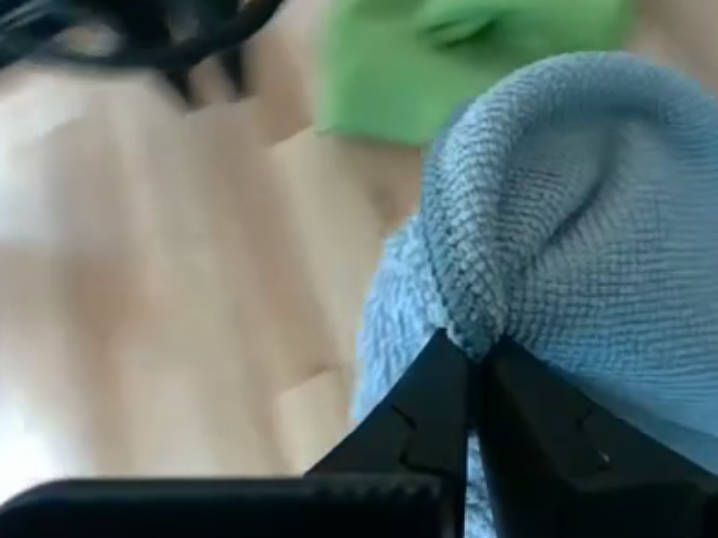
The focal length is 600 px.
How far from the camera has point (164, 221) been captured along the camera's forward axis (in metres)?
0.39

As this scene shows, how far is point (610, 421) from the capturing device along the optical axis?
0.07 metres

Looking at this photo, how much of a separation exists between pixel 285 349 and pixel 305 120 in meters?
0.14

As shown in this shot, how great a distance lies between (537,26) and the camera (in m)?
0.29

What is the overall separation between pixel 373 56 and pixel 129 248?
0.639 feet

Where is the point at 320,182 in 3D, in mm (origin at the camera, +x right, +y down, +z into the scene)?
(-21, -50, 350)

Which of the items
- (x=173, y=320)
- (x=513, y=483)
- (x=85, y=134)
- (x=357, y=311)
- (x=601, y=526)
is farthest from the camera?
(x=85, y=134)

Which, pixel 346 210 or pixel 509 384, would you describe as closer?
pixel 509 384

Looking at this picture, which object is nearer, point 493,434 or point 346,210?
point 493,434

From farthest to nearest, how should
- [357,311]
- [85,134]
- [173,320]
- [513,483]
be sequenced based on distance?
[85,134] → [173,320] → [357,311] → [513,483]

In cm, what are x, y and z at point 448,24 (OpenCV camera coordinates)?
(4.9, -13.2, 31.3)

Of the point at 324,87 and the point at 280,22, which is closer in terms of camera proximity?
the point at 324,87

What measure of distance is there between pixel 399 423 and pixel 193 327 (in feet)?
0.99

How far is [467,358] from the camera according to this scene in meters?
0.09

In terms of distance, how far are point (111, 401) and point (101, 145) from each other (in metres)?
0.18

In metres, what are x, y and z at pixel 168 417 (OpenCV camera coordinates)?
(-0.104, 0.081, 0.341)

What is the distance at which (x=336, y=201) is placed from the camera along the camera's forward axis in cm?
34.2

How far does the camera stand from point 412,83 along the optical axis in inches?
12.37

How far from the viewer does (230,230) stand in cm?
36.4

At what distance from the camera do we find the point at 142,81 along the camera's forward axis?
43.4cm

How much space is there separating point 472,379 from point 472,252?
0.03m

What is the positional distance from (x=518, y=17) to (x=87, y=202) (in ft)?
0.99

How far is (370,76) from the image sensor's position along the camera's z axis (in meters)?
0.32
